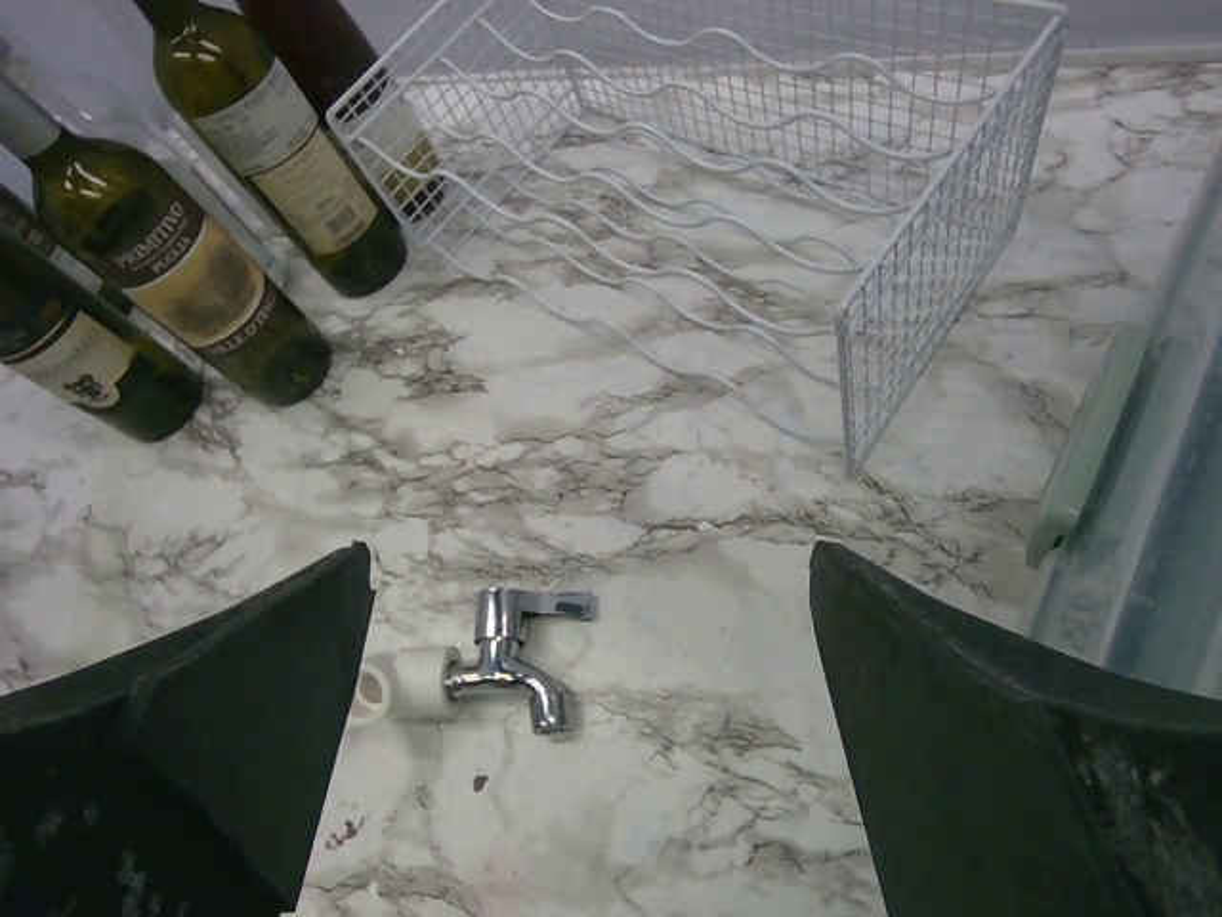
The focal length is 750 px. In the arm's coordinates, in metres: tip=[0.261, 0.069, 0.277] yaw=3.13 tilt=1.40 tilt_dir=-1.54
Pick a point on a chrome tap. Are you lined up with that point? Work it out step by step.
Chrome tap: at (499, 669)
Going straight down, the gripper lands at: (750, 762)
Offset right in the image: about -0.129 m
Offset up in the image: about 0.051 m
Image right, in the arm's axes = (cos(yaw), sin(yaw)) = (cos(3.13), sin(3.13)) = (-1.000, 0.012)
Image up, in the arm's axes = (-sin(yaw), cos(yaw)) = (-0.012, -1.000)
Move = offset right * image right + offset up * image up = -0.129 * (-1.000, 0.012) + 0.051 * (-0.012, -1.000) = (0.128, -0.053) m
Goal = tip + move = (0.261, 0.069) + (0.128, -0.053) = (0.389, 0.016) m
Length of the move = sqrt(0.128^2 + (-0.053)^2) = 0.139 m
Lined up (within 0.02 m)? 0.139 >= 0.02, so no
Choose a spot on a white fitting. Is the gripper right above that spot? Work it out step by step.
White fitting: at (401, 686)
Going straight down, the gripper lands at: (750, 762)
Offset right in the image: about -0.175 m
Offset up in the image: about 0.040 m
Image right, in the arm's axes = (cos(yaw), sin(yaw)) = (cos(3.13), sin(3.13)) = (-1.000, 0.012)
Image up, in the arm's axes = (-sin(yaw), cos(yaw)) = (-0.012, -1.000)
Move = offset right * image right + offset up * image up = -0.175 * (-1.000, 0.012) + 0.040 * (-0.012, -1.000) = (0.175, -0.042) m
Goal = tip + move = (0.261, 0.069) + (0.175, -0.042) = (0.436, 0.027) m
Length of the move = sqrt(0.175^2 + (-0.042)^2) = 0.180 m
Lined up (within 0.02 m)? 0.180 >= 0.02, so no
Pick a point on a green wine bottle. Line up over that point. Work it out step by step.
Green wine bottle: at (107, 201)
Going straight down, the gripper lands at: (750, 762)
Offset right in the image: about -0.309 m
Offset up in the image: about 0.281 m
Image right, in the arm's axes = (cos(yaw), sin(yaw)) = (cos(3.13), sin(3.13)) = (-1.000, 0.012)
Image up, in the arm's axes = (-sin(yaw), cos(yaw)) = (-0.012, -1.000)
Move = offset right * image right + offset up * image up = -0.309 * (-1.000, 0.012) + 0.281 * (-0.012, -1.000) = (0.306, -0.285) m
Goal = tip + move = (0.261, 0.069) + (0.306, -0.285) = (0.567, -0.216) m
Length of the move = sqrt(0.306^2 + (-0.285)^2) = 0.418 m
Lined up before the move (within 0.02 m)? 0.418 >= 0.02, so no
